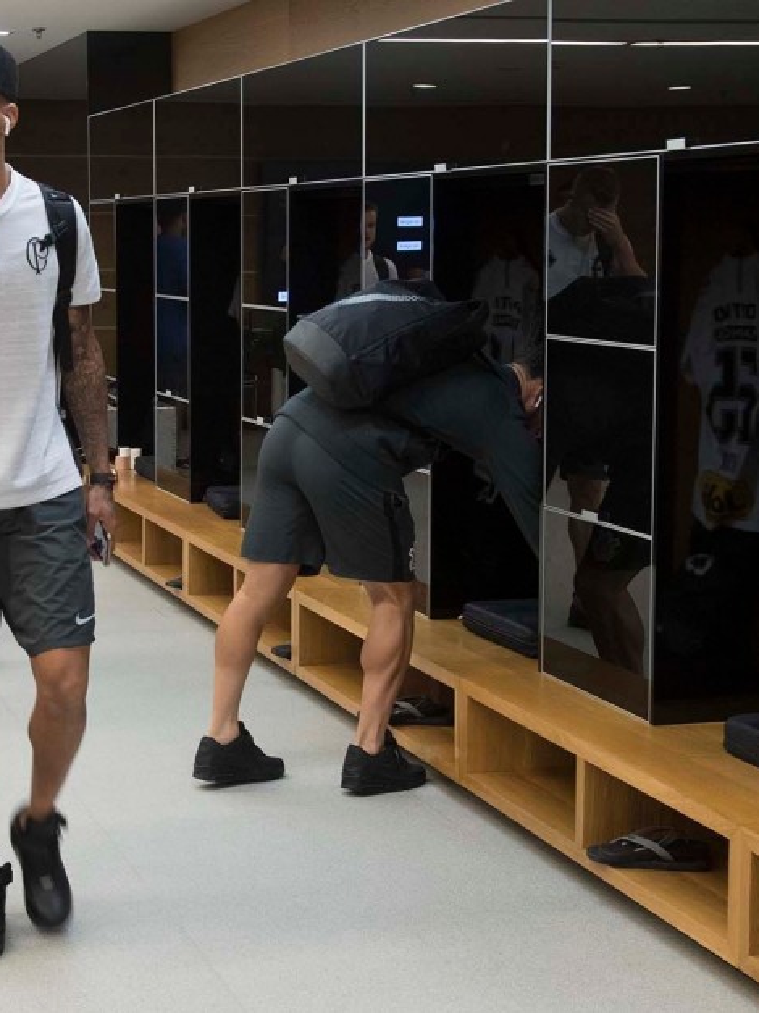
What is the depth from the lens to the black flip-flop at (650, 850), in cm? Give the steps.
Edge pixels: (587, 849), (712, 856)
Actual span across the line of sight ≈ 26.8 cm
Span in pixels = sqrt((712 - 587)^2 + (856 - 849)^2) = 125 px
Focal length ≈ 1810 px
Distance from the camera = focal length * actual span / span in pixels = 1810 * 26.8 / 125 = 388.1 cm
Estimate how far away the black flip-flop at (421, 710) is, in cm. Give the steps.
Edge pixels: (391, 711), (452, 711)
Actual span across the line of sight ≈ 17.3 cm
Span in pixels = 452 - 391 = 61 px
Distance from the camera = focal length * actual span / span in pixels = 1810 * 17.3 / 61 = 513.3 cm
